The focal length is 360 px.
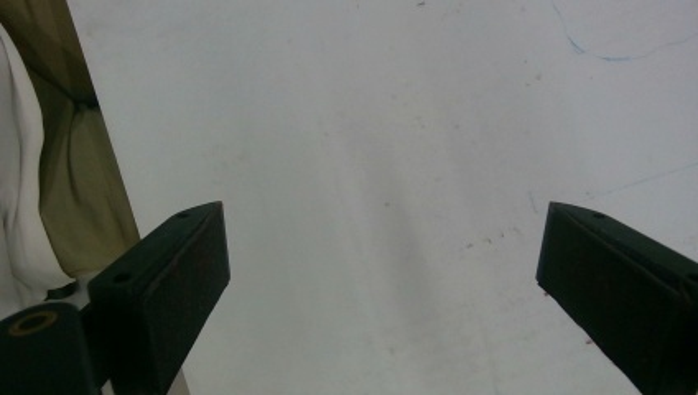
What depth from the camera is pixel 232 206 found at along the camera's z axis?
0.24 m

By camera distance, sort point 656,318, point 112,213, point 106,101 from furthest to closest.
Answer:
point 112,213 > point 106,101 > point 656,318

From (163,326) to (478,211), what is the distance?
0.20 meters

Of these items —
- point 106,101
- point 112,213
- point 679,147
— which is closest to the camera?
point 679,147

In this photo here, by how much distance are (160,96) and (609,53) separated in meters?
0.29

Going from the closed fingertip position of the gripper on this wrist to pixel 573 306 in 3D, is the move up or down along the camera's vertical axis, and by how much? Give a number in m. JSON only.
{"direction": "down", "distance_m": 0.018}

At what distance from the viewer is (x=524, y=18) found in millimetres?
222

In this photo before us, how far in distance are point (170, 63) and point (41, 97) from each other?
0.711 ft

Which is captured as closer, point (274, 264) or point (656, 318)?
point (656, 318)

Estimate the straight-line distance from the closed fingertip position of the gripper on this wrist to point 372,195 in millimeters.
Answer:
121

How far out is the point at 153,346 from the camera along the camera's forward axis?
0.06 m

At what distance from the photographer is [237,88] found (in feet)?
0.78

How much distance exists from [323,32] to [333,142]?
7.2 centimetres

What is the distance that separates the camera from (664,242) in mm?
219

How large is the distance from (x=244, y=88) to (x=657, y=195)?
270 millimetres

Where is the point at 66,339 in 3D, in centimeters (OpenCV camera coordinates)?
(-4.3, 2.2, 5.4)

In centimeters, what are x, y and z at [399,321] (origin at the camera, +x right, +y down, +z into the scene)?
(3.4, 8.1, 23.3)

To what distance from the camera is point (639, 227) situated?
22.0 centimetres

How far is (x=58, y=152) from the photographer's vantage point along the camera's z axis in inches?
13.96

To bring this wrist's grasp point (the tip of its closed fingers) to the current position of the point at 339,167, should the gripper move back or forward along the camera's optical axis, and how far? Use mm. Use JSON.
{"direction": "forward", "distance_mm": 121}

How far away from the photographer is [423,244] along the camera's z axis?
0.23 meters

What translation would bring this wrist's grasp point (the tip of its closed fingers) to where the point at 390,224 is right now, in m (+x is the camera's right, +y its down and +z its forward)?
(0.019, 0.009, 0.119)

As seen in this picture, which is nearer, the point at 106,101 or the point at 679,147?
the point at 679,147

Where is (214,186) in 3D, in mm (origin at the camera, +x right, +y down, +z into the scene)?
(-90, -8, 241)

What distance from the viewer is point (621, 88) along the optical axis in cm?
21.9
